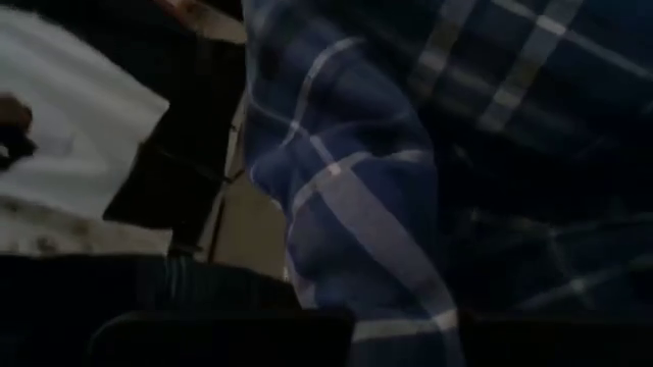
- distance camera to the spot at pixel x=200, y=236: 2.3 m
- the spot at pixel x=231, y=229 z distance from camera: 2.1 m
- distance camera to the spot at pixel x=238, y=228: 2.1 m
